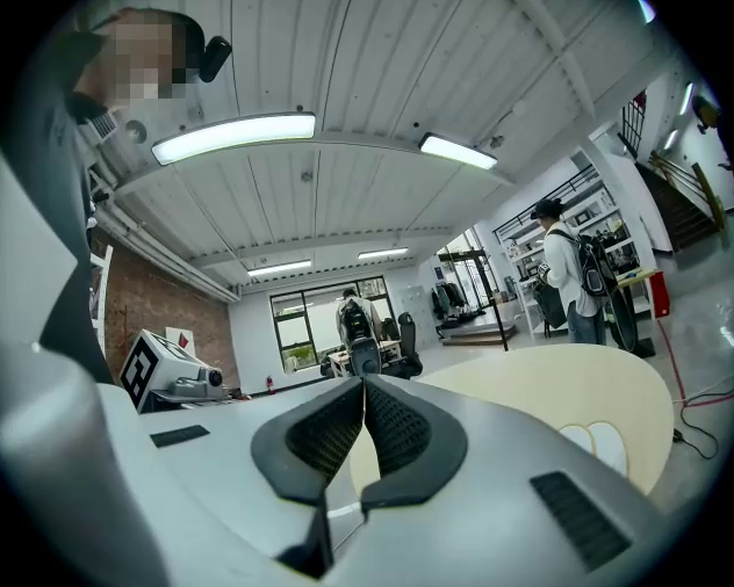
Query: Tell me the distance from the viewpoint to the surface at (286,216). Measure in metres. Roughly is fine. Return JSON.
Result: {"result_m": 2.30}
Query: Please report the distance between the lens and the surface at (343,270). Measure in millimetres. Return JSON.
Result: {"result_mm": 4821}
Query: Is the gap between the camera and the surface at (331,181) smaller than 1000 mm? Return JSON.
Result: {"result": false}
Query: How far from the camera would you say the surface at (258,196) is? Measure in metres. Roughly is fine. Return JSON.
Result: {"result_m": 1.77}
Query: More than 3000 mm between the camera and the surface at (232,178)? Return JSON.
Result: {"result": false}
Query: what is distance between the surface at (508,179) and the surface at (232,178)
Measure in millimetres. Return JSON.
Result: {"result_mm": 4081}
